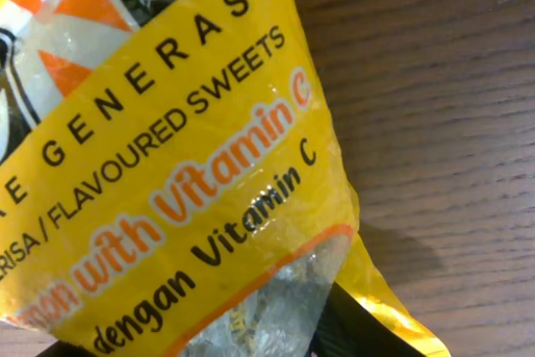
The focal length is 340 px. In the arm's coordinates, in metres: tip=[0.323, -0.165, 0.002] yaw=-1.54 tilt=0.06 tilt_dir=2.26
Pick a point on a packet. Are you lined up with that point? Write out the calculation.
Packet: pixel (127, 209)
Going straight down, the gripper lands at: (229, 255)
Error right in the picture ≈ -0.015 m
Error up in the picture ≈ 0.044 m
Picture right, in the arm's axes = (cos(yaw), sin(yaw)) = (cos(-1.54), sin(-1.54)) = (0.031, -1.000)
Picture up, in the arm's axes = (-sin(yaw), cos(yaw)) = (1.000, 0.031)
Move = error right · picture right + error up · picture up = -0.015 · (0.031, -1.000) + 0.044 · (1.000, 0.031) = (0.044, 0.016) m
Target = tip + move = (0.323, -0.165) + (0.044, 0.016) = (0.367, -0.149) m
Length of the move = √(0.044² + 0.016²) = 0.047 m
Lined up (within 0.02 m)? 0.047 ≥ 0.02, so no
